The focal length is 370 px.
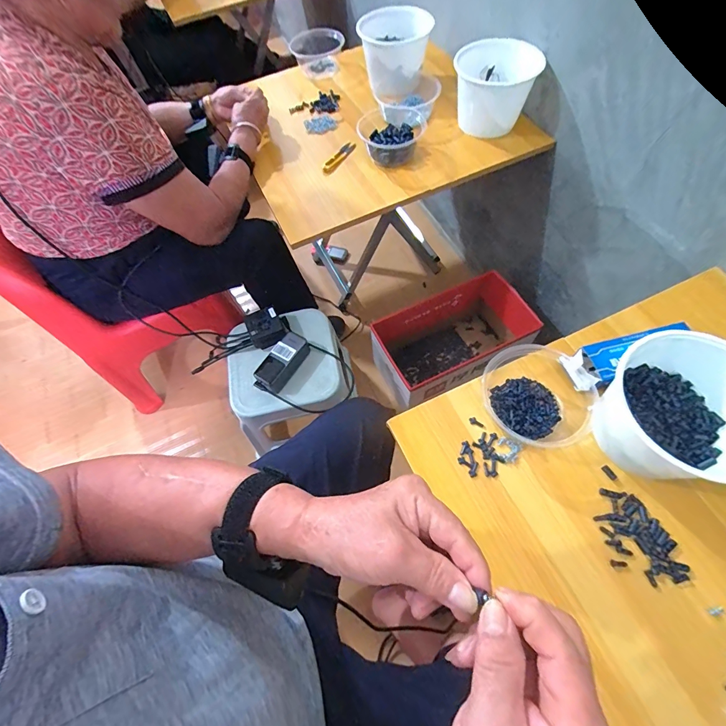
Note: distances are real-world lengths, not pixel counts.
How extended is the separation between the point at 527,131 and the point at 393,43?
0.352 m

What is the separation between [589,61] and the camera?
0.648 metres

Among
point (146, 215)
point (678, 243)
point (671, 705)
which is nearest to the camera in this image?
point (671, 705)

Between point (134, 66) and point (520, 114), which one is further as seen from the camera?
point (134, 66)

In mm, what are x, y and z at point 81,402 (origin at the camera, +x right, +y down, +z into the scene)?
(-936, 131, 1232)

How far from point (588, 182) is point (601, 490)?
621mm

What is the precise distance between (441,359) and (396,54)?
0.755 meters

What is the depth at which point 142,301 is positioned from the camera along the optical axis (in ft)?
2.851

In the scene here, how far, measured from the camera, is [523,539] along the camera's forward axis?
1.442 feet

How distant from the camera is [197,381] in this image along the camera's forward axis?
1156 mm

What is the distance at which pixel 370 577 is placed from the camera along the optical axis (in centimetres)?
23.0

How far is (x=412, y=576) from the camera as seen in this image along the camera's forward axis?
227mm

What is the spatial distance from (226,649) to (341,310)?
3.513 ft

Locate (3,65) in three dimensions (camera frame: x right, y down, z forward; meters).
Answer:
(-0.562, -0.465, 0.580)

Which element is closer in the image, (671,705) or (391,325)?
(671,705)

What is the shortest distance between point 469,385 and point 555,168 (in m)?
0.608

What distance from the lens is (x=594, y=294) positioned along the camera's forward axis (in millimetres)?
855

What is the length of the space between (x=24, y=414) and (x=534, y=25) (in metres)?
1.790

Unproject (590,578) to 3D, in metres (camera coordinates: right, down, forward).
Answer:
(0.254, 0.240, 0.413)

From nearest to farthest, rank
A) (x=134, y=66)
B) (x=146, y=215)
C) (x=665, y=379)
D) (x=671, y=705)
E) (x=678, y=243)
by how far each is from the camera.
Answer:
(x=671, y=705) < (x=665, y=379) < (x=678, y=243) < (x=146, y=215) < (x=134, y=66)

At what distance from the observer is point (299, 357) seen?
852 mm

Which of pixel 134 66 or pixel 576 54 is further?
pixel 134 66

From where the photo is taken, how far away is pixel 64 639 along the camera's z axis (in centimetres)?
17.9
